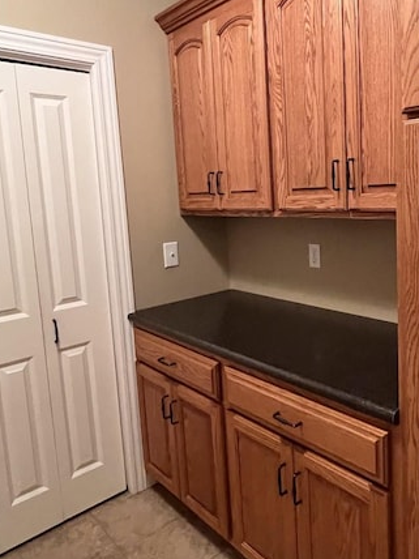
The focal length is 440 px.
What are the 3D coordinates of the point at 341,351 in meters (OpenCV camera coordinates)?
(0.48, 0.25, 1.53)

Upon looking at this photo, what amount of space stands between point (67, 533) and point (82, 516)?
103mm

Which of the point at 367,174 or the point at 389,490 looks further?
the point at 367,174

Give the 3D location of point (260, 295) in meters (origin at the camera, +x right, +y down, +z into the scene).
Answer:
(0.30, 0.08, 2.42)

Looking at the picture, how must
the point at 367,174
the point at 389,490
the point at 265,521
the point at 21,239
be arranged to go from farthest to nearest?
the point at 21,239
the point at 265,521
the point at 367,174
the point at 389,490

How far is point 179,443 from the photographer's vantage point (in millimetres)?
2080

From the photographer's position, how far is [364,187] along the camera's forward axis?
54.9 inches

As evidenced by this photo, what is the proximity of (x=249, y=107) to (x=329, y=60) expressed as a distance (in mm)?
438

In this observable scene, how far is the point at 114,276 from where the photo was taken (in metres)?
2.24

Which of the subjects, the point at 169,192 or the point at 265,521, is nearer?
the point at 265,521

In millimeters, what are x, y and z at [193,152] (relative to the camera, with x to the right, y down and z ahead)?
(-61, -641, 2157)

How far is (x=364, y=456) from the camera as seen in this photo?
119 cm

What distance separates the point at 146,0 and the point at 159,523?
8.26ft

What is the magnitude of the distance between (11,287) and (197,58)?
4.31ft

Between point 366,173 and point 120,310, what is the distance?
4.57 ft

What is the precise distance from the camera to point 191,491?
6.80 ft

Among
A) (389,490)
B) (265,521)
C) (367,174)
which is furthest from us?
(265,521)

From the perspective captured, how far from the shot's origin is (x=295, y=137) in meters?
1.59

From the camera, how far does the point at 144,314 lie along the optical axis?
2.28m

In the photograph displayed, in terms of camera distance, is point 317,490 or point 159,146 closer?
point 317,490

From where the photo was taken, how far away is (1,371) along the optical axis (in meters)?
2.08

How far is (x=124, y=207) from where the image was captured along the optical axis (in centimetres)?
220

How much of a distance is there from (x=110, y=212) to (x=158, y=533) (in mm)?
1499
